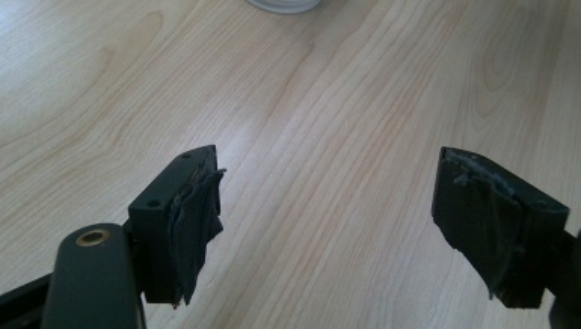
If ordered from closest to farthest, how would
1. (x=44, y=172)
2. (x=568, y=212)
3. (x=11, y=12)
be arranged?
1. (x=568, y=212)
2. (x=44, y=172)
3. (x=11, y=12)

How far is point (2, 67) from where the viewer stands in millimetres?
177

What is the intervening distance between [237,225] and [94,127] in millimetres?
93

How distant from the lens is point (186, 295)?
0.252 feet

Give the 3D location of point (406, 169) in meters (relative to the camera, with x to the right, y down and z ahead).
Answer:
(0.072, 0.003, 0.202)

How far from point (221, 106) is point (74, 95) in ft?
0.26

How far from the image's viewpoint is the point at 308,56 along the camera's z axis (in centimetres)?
22.4

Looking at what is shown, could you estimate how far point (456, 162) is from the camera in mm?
90

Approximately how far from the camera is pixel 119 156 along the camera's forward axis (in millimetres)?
170

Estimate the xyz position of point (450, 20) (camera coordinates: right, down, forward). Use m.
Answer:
(0.136, -0.122, 0.274)

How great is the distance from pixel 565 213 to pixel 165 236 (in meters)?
0.08

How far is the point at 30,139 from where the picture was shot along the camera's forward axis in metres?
0.16

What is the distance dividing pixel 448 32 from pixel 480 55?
0.103ft

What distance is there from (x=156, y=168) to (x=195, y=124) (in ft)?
0.11

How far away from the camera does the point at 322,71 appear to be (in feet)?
0.72

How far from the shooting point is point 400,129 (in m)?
0.21

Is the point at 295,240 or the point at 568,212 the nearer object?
the point at 568,212

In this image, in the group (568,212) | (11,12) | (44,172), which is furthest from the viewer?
(11,12)

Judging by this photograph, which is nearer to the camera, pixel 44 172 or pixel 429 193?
pixel 44 172

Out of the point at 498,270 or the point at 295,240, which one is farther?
the point at 295,240

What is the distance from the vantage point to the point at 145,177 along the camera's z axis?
168mm

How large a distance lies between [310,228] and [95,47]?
6.48 inches

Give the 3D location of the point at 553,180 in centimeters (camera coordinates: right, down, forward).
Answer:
(18.2, 1.1, 22.3)
